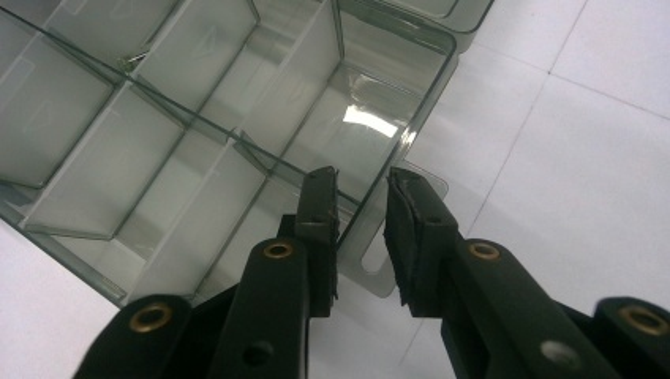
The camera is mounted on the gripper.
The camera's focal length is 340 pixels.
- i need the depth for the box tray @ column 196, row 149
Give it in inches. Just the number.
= 6.3
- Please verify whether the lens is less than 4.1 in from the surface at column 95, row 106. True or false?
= False
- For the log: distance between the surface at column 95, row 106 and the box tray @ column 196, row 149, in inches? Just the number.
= 2.4
